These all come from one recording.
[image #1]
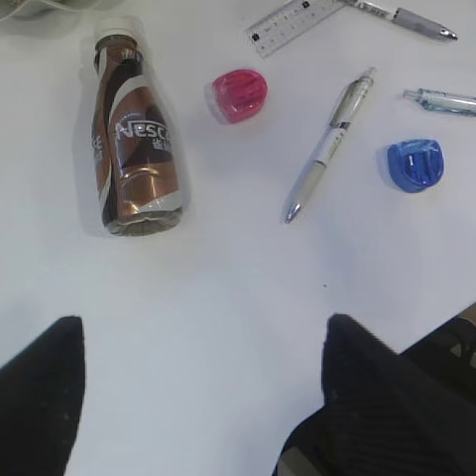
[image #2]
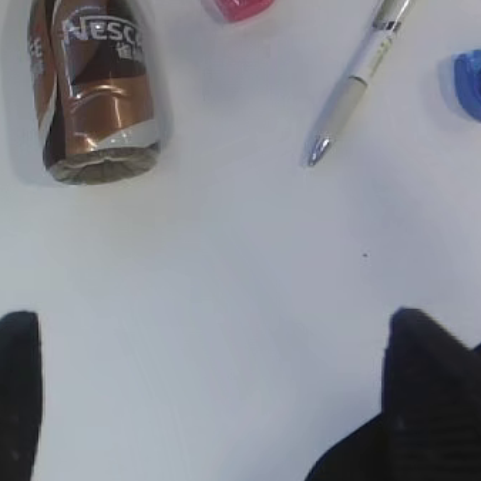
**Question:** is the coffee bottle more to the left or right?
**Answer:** Left

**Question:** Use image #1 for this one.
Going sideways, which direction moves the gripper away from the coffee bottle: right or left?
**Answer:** Right

